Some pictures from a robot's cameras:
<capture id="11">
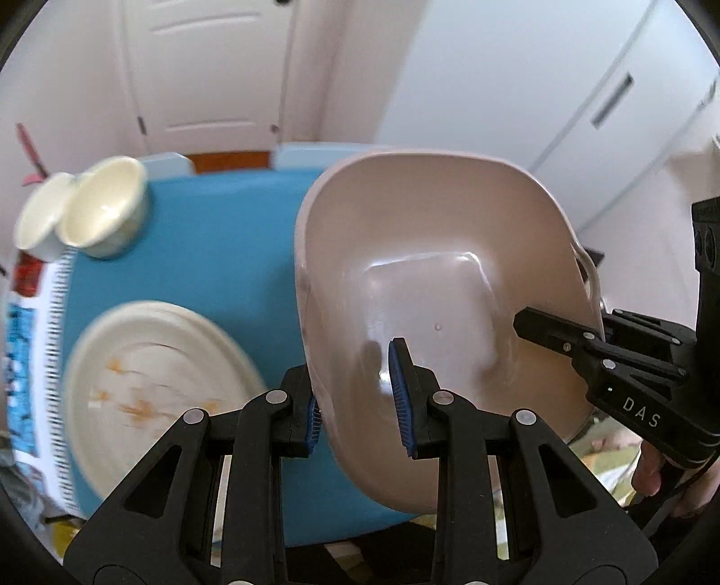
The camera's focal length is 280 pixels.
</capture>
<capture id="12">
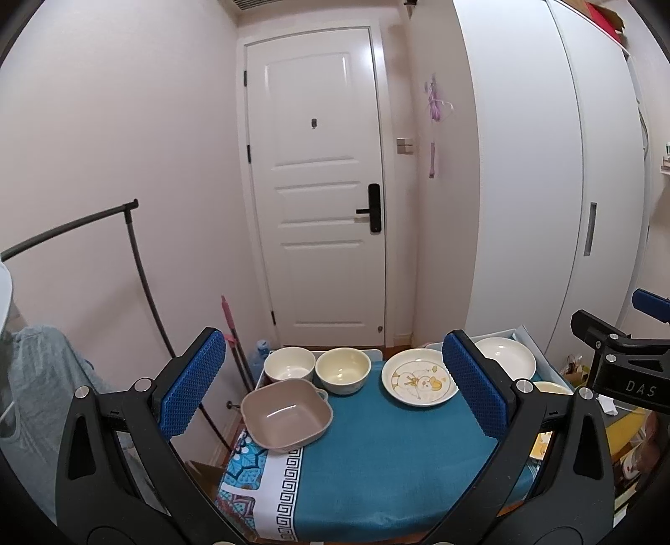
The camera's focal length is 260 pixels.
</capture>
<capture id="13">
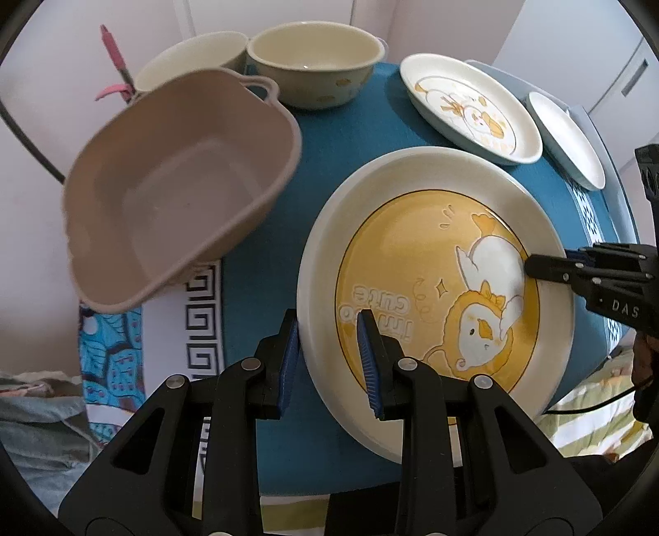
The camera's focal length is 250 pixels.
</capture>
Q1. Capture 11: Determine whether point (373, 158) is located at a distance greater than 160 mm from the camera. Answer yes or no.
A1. no

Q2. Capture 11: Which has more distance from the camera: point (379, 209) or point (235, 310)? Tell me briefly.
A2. Point (235, 310) is farther.

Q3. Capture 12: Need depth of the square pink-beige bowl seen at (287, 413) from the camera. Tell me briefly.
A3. 421 mm or so.

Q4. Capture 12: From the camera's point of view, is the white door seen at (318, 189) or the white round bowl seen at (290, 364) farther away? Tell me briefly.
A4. The white door.

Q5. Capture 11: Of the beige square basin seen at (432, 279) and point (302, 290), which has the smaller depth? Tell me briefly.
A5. The closer one is point (302, 290).

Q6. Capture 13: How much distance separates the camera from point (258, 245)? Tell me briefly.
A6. Estimated at 157 mm.

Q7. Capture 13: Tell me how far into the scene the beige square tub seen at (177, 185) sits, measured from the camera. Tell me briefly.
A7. Depth: 158 mm.

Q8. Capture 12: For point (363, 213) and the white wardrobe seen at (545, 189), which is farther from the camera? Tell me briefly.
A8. The farther one is point (363, 213).

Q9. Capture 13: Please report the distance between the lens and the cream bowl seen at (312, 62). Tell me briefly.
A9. The depth is 202 mm.

